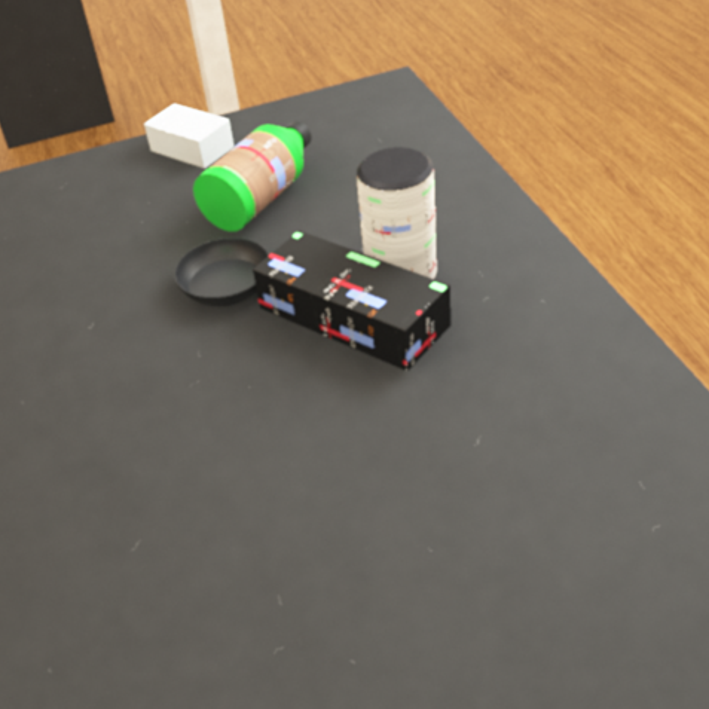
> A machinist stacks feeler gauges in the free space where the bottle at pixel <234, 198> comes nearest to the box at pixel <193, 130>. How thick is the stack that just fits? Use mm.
63
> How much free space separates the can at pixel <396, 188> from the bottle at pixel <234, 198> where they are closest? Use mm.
137
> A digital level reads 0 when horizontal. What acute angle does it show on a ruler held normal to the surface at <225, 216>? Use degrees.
0
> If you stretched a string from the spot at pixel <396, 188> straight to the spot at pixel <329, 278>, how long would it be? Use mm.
99
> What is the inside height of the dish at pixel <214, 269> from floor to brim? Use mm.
19
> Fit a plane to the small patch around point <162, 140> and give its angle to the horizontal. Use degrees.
90
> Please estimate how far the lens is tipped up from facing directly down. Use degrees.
47
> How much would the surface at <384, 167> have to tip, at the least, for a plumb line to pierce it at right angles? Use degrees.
0
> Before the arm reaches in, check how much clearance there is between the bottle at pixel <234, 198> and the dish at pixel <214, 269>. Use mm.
31
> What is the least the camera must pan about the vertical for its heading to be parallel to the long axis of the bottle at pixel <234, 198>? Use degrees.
36
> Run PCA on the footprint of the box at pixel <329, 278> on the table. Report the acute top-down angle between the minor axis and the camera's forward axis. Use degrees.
36
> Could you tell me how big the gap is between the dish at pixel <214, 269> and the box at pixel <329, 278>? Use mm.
7
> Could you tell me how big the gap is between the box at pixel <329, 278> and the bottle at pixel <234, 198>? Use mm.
84
